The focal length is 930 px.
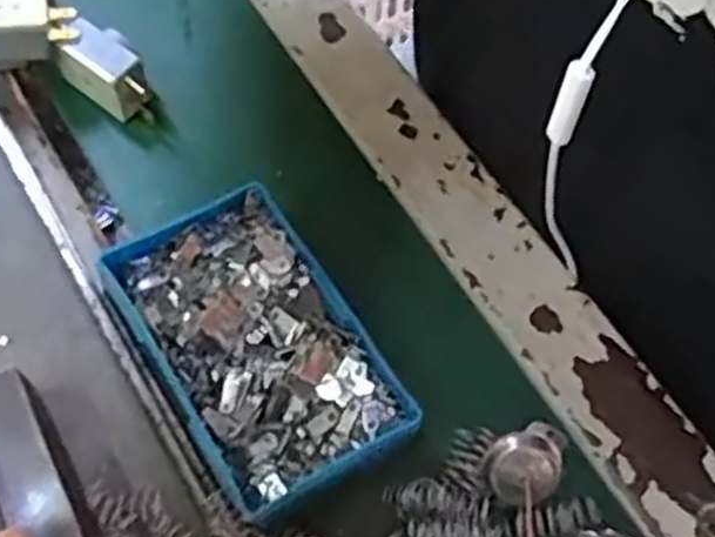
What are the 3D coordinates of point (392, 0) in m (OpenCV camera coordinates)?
(0.031, -0.236, 0.823)

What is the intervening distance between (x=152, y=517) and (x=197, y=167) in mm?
163

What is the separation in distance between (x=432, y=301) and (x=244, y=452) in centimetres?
10.8

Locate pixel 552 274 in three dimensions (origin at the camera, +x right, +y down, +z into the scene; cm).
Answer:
(7.7, 0.2, 36.8)

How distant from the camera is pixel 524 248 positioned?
373 millimetres

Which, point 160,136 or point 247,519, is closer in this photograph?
point 247,519

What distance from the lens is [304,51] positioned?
1.369ft

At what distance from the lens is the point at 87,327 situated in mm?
320

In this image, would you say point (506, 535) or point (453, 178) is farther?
point (453, 178)

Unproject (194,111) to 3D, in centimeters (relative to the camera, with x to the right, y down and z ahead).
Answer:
(-7.2, -6.9, 40.4)

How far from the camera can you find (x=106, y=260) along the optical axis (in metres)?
0.337

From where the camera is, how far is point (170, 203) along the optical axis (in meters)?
0.386

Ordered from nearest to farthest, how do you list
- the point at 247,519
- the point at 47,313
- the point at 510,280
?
the point at 247,519 → the point at 47,313 → the point at 510,280

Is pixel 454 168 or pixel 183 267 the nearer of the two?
pixel 183 267

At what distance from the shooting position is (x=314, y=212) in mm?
390

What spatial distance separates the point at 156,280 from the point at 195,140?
0.081m

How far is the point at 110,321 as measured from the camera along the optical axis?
1.084ft

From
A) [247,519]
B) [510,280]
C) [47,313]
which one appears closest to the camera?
[247,519]

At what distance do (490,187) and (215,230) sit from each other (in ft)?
0.377

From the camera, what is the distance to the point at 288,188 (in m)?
0.392

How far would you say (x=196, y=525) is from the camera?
286mm

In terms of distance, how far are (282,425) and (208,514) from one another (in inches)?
1.82

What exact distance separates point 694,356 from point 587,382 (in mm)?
39
